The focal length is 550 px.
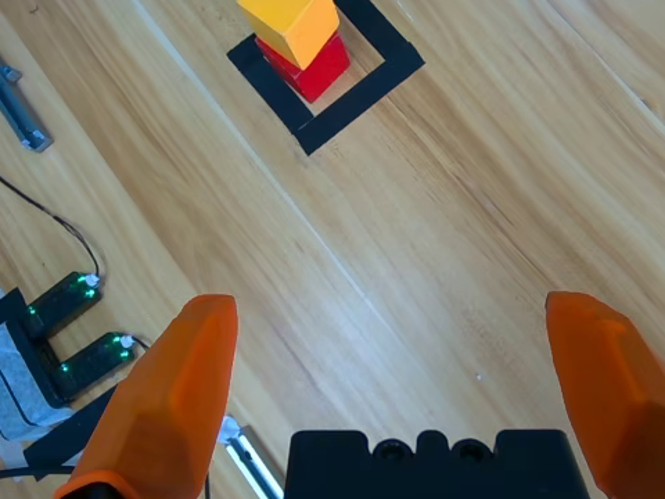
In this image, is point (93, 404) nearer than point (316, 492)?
No

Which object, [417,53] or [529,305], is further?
[417,53]

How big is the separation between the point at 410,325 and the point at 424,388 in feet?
0.14

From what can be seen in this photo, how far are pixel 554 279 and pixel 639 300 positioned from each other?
52 millimetres

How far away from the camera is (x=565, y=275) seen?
331mm

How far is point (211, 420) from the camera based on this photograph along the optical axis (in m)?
0.12

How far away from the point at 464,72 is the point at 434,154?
0.06m

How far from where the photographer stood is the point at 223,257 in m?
0.38

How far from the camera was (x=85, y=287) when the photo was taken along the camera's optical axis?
15.29 inches

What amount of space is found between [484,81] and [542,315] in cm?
16.0

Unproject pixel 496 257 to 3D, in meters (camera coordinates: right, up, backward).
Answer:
(0.105, -0.005, -0.342)

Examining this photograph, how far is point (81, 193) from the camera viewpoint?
415 millimetres

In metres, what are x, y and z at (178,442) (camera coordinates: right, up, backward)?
(-0.029, -0.036, -0.102)

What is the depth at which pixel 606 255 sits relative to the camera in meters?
0.33

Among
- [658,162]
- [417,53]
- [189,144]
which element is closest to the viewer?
[658,162]

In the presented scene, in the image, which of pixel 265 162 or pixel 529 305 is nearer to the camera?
pixel 529 305

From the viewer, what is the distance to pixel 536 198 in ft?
1.12

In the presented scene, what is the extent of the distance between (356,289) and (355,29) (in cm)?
18.2

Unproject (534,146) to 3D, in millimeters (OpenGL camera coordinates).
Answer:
(131, 67, -348)

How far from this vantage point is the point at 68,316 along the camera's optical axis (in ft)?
1.27

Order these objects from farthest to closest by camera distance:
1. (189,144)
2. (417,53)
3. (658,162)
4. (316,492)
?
(189,144) → (417,53) → (658,162) → (316,492)

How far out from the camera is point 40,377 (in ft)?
1.24

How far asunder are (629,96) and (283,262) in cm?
25.1
